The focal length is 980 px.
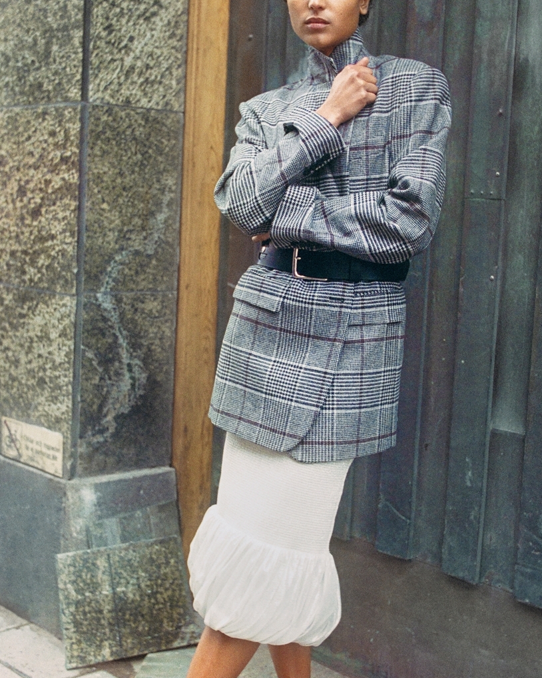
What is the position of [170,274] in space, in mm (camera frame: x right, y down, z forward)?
(-360, -229, 3514)

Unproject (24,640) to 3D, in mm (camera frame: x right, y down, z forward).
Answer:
(-858, 1048, 3375)

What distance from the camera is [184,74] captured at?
3.47 m

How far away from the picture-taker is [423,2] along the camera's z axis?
281 cm

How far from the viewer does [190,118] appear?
3.47 meters

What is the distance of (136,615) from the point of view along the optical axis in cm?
327

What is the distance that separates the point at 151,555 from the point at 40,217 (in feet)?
4.04

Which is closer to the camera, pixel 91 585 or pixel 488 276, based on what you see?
pixel 488 276

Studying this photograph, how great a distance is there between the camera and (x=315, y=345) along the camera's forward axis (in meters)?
2.27

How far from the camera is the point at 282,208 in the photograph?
7.33ft

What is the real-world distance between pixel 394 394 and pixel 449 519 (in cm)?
59

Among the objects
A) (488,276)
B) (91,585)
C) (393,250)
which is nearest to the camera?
(393,250)

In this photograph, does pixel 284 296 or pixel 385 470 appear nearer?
pixel 284 296

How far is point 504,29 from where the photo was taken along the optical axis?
104 inches

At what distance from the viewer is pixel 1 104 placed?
11.7 feet

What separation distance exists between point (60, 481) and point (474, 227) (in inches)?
63.9

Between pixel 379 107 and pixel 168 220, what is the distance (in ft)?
4.41

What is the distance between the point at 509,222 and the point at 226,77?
50.0 inches

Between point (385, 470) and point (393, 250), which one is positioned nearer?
point (393, 250)

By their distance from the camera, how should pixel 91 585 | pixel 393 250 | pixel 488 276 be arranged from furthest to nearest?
pixel 91 585, pixel 488 276, pixel 393 250

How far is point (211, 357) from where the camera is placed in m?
3.50

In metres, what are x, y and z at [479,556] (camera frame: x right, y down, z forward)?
(0.59, 0.62, 2.74)

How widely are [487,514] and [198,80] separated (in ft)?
5.85
